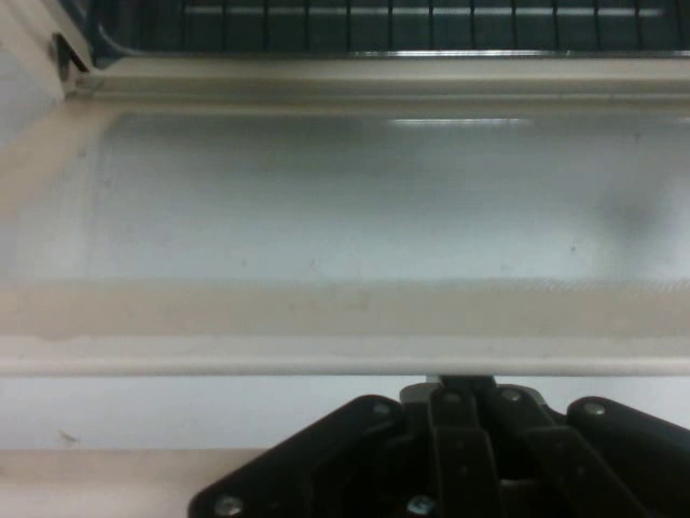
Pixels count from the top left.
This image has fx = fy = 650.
- the oven rack at (377, 22) distance from viewpoint (cm): 38.0
- camera range to the spot at (529, 168) (cm): 38.9
- depth at the spot at (197, 385) (cm): 36.2
- depth at the spot at (67, 196) (cm): 38.5
- viewer distance to the spot at (86, 428) (cm): 35.4
- the spot at (108, 199) camera distance (cm): 38.4
